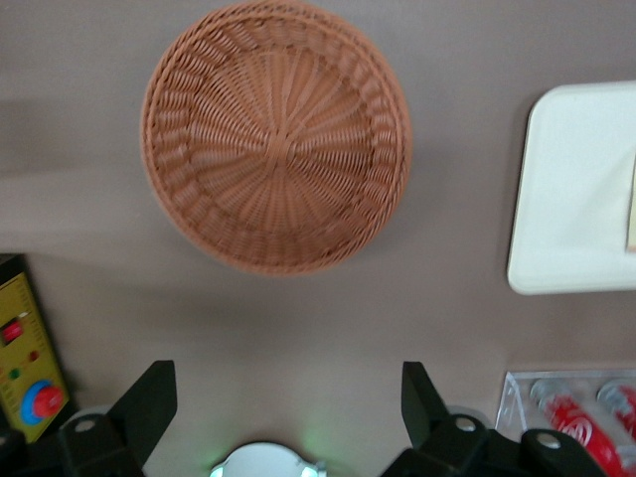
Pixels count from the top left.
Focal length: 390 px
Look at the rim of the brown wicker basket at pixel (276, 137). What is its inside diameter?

0.273 meters

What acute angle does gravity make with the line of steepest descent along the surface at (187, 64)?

30 degrees

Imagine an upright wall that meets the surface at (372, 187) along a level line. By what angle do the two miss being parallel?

36 degrees

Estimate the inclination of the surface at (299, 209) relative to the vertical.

88 degrees

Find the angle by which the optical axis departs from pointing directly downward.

22 degrees

